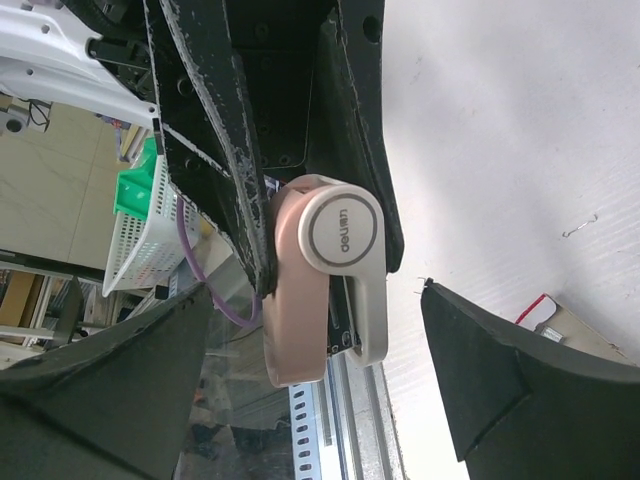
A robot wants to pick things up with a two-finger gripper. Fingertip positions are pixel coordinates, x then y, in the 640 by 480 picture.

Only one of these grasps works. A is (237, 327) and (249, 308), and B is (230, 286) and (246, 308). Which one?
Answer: A

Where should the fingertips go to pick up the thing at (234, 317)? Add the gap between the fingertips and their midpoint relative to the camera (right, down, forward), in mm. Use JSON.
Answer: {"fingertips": [[236, 328], [247, 302]], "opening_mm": 38, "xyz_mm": [-102, 93, 495]}

